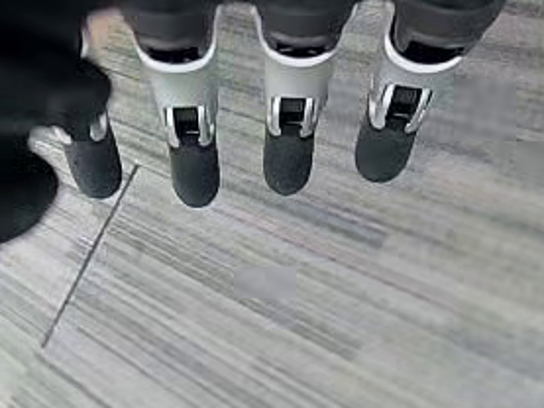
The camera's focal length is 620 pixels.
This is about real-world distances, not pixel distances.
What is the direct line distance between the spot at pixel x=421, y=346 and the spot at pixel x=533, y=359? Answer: 10.3 cm.
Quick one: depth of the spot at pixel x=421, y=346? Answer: 68.2 cm.
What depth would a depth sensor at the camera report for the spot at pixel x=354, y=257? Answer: 75.0 cm.
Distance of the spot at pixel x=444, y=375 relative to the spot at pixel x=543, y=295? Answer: 12.0 cm.
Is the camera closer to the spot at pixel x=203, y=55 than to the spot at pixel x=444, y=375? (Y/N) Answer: Y.
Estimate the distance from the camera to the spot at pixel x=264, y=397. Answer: 72.2 cm.
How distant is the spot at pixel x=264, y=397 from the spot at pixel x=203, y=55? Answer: 61.9 cm.
